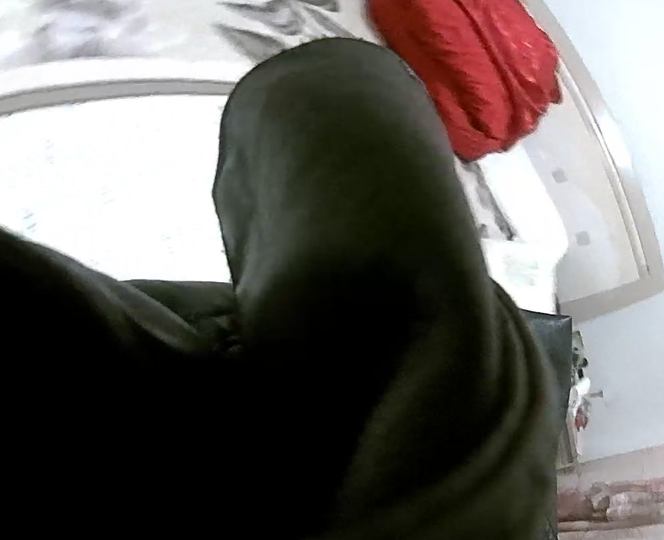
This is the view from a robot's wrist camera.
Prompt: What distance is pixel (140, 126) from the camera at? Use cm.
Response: 36.6

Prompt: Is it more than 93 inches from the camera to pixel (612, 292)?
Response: No

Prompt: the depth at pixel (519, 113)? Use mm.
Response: 979

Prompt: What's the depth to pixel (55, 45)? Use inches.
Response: 12.4

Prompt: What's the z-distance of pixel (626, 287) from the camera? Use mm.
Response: 1487

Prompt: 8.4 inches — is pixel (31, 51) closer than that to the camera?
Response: No

